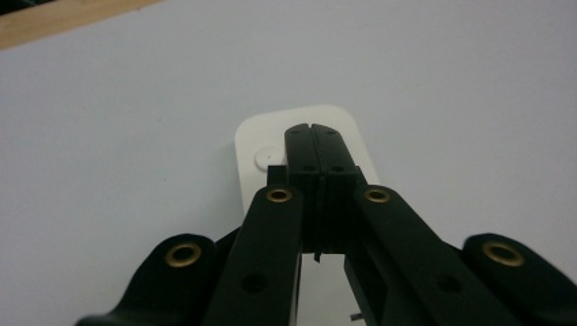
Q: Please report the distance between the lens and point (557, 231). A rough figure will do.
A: 6in, roughly.
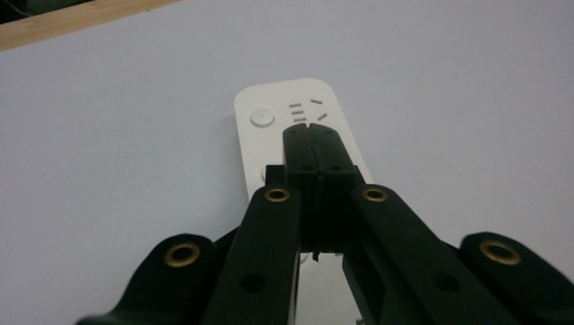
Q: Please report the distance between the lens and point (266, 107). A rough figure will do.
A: 7in, roughly.
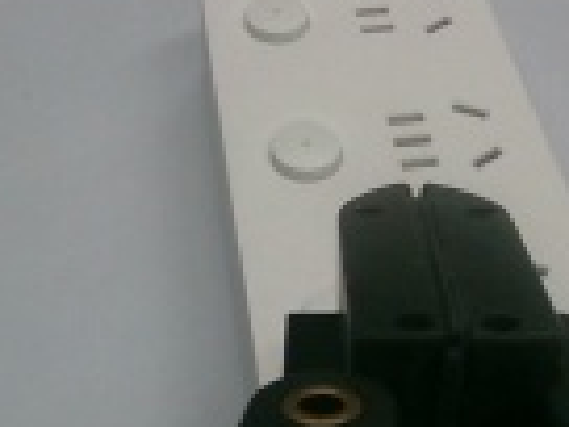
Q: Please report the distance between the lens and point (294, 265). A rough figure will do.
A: 7in, roughly.
